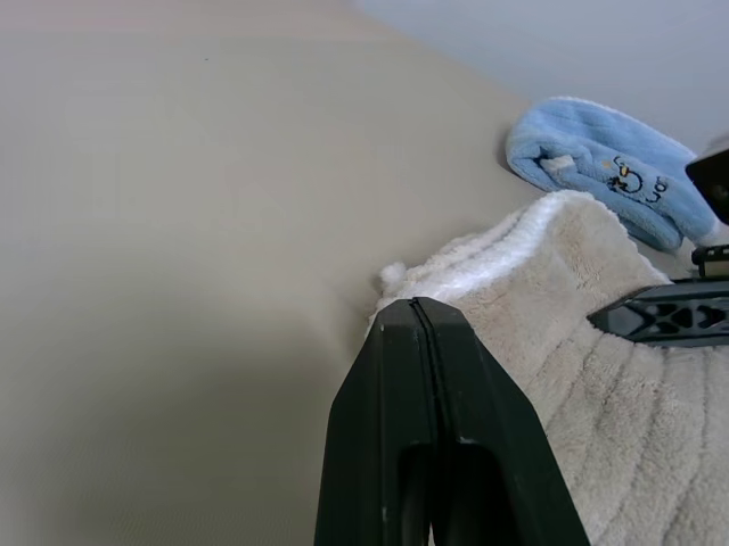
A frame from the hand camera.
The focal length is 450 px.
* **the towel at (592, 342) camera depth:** 6.9in
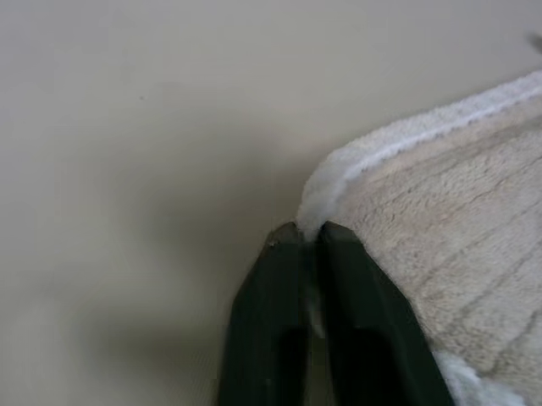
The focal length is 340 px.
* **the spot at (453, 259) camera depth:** 3.7in
